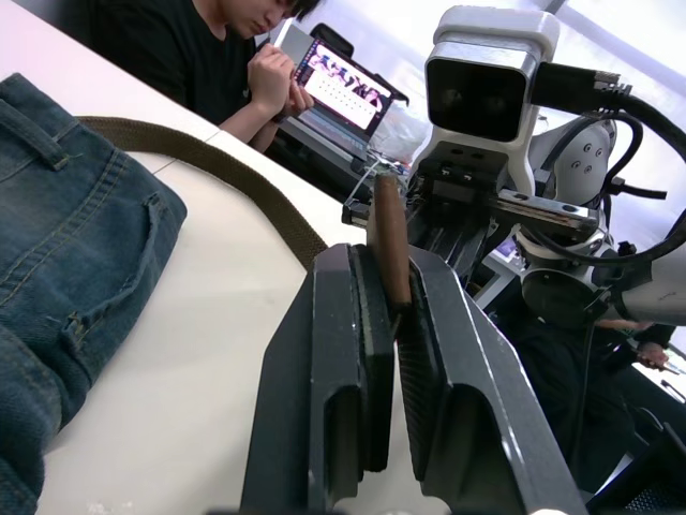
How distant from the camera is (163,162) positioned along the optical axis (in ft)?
1.397

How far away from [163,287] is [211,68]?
75.2cm

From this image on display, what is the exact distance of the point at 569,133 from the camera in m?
0.274

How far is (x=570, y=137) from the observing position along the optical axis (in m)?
0.275

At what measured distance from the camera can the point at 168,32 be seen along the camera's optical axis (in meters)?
0.813

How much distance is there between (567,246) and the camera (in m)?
0.286

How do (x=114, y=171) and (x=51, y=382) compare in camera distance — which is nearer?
(x=51, y=382)

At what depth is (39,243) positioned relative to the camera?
9.16 inches

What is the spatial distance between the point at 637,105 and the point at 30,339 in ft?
0.924

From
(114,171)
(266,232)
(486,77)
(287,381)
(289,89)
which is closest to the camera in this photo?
(287,381)

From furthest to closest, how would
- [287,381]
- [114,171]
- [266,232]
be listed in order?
[266,232]
[114,171]
[287,381]

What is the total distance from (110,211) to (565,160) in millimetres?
313

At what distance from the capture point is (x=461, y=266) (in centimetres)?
19.4

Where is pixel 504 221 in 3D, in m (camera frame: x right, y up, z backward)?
(0.079, 0.017, -0.205)

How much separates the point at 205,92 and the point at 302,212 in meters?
0.524

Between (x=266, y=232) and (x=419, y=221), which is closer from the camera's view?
(x=419, y=221)

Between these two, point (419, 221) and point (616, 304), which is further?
point (616, 304)

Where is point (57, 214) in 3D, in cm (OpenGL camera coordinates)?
(-17.4, 2.6, -25.7)

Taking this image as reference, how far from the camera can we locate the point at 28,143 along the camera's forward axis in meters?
0.271

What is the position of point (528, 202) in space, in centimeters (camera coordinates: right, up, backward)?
(8.6, 2.5, -19.2)

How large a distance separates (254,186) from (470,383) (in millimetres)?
442

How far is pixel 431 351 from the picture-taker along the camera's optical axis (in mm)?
64
